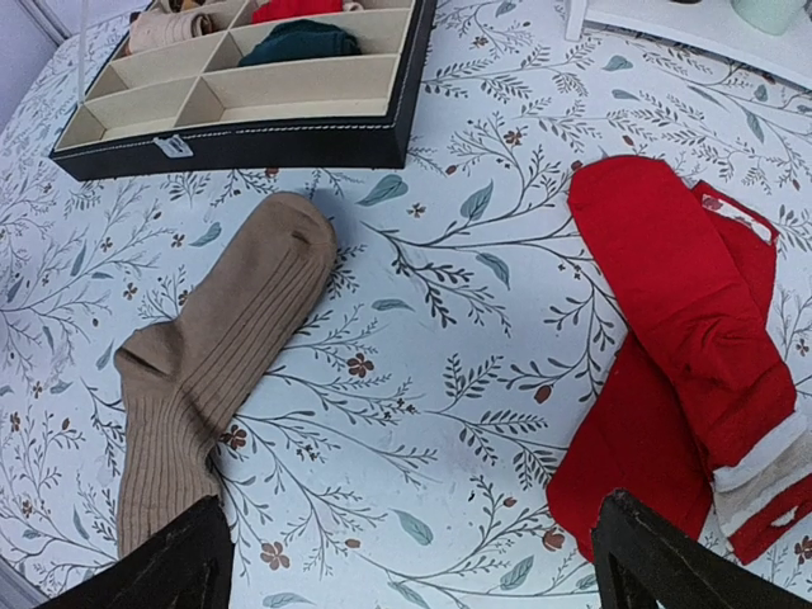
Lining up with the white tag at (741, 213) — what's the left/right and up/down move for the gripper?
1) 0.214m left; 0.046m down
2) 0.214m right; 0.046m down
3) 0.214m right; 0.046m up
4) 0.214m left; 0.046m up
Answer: 3) 0.214m right; 0.046m up
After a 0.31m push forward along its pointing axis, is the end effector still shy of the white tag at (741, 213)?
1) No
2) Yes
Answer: 1) No
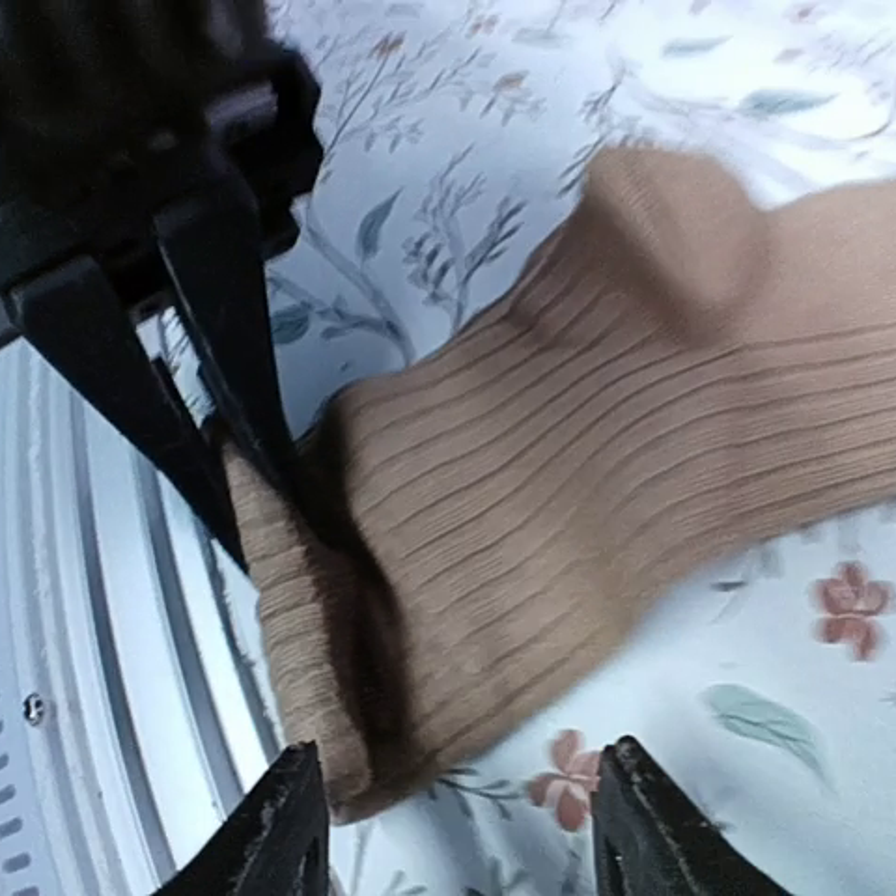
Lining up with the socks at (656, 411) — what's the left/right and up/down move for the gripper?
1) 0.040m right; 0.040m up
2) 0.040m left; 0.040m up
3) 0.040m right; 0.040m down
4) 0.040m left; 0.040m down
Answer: 1) 0.040m right; 0.040m up
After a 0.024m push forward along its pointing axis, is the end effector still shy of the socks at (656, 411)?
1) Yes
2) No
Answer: 1) Yes
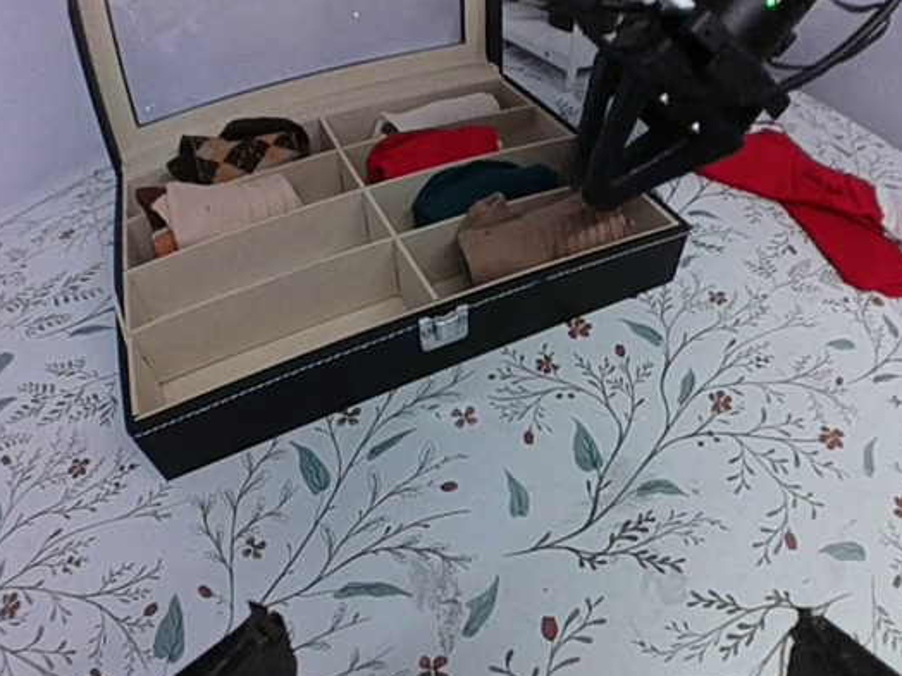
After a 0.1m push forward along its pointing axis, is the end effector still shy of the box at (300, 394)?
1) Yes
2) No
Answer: 1) Yes
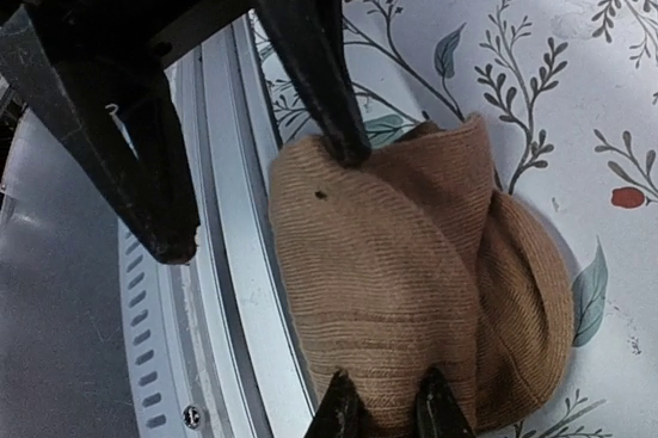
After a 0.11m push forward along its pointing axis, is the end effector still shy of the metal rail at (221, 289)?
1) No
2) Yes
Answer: 1) No
